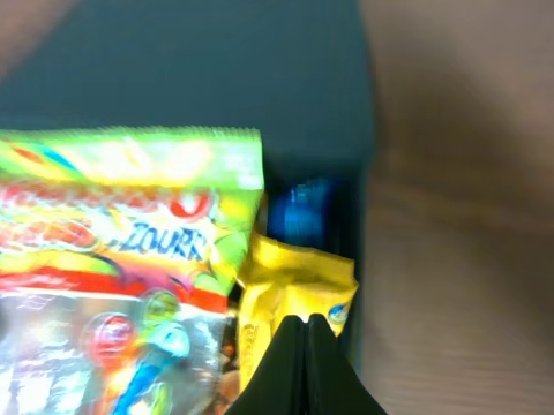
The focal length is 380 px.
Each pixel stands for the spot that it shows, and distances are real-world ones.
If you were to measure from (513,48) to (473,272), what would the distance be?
0.172 meters

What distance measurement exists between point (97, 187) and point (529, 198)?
26.6cm

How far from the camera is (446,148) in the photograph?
10.05 inches

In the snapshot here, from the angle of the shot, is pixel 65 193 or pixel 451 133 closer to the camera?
pixel 65 193

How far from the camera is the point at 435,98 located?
26.3cm

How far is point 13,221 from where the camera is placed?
0.564 feet

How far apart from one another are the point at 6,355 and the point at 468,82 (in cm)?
30.9

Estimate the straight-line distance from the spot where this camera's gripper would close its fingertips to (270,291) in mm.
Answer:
76

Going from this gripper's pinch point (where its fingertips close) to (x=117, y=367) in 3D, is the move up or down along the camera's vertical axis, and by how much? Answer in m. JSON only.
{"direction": "down", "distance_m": 0.030}

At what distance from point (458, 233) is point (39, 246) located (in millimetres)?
235

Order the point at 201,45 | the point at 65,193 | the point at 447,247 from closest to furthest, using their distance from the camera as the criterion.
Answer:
1. the point at 65,193
2. the point at 447,247
3. the point at 201,45

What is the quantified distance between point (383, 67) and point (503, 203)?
0.128 m

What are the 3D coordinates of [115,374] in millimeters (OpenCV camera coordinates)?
(-64, 67, 154)

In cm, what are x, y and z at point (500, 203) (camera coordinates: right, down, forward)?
(15.3, -0.3, 24.6)

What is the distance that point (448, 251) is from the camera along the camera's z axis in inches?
9.48

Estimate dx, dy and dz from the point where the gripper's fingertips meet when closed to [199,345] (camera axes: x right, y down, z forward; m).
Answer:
(-0.039, 0.026, 0.071)

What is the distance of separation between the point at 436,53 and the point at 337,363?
269 mm

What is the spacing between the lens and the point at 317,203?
0.674 ft

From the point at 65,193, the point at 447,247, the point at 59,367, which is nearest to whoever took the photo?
the point at 59,367

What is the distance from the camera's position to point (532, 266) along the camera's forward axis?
9.30 inches

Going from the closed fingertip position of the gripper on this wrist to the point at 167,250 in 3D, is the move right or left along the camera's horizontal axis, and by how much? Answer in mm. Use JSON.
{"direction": "left", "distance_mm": 54}

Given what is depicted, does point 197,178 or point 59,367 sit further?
point 197,178

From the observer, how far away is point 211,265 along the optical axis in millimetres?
172

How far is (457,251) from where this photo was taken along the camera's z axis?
0.789ft

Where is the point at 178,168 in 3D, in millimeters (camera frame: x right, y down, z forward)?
(-47, -19, 184)

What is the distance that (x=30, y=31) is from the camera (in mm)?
286

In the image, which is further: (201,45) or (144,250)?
(201,45)
